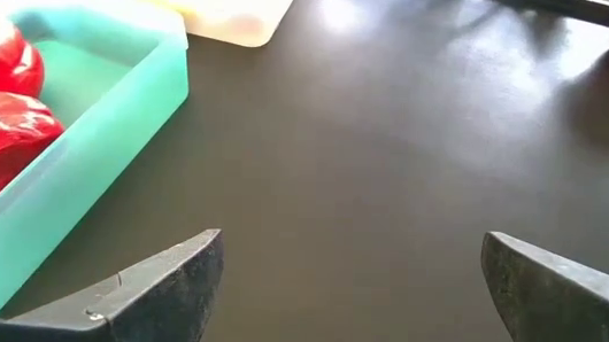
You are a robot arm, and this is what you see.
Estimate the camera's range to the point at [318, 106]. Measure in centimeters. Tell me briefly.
Depth: 33.1 cm.
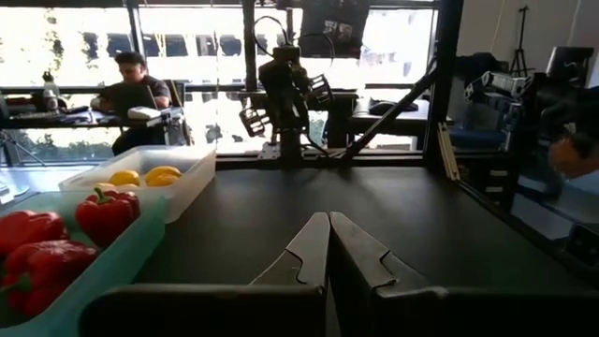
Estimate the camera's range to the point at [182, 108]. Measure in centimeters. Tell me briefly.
Depth: 252.9 cm.
